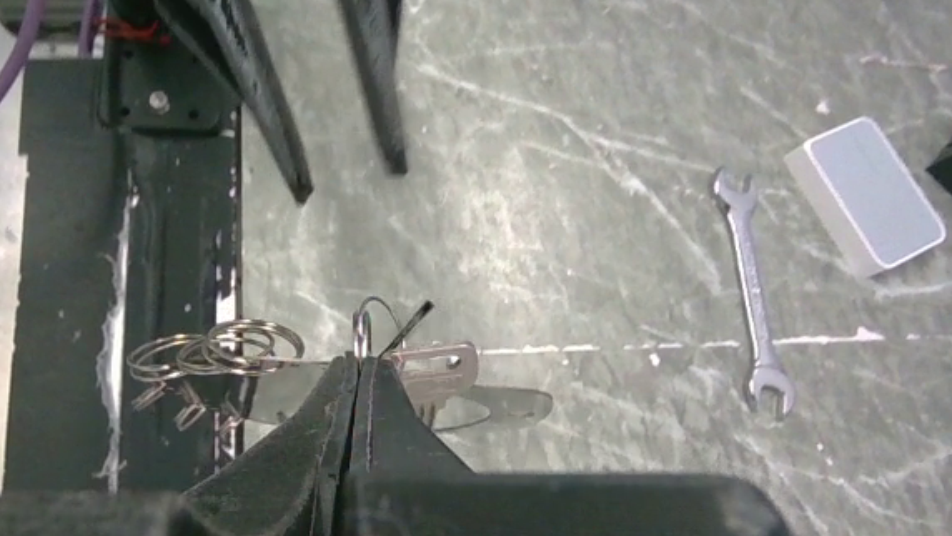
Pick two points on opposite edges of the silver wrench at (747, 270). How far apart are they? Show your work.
Physical size ≈ 15.1 cm
Edge pixels: (729, 173), (770, 388)
Apparent size = √((770 - 729)² + (388 - 173)²) = 219 px
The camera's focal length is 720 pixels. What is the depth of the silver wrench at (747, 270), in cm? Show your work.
Depth = focal length × physical size / apparent size = 720 × 15.1 / 219 = 49.6 cm
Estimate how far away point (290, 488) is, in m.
0.079
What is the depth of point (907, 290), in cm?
50.8
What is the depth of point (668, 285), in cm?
47.3
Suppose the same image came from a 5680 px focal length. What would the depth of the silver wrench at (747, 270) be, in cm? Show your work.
Depth = focal length × physical size / apparent size = 5680 × 15.1 / 219 = 391.6 cm
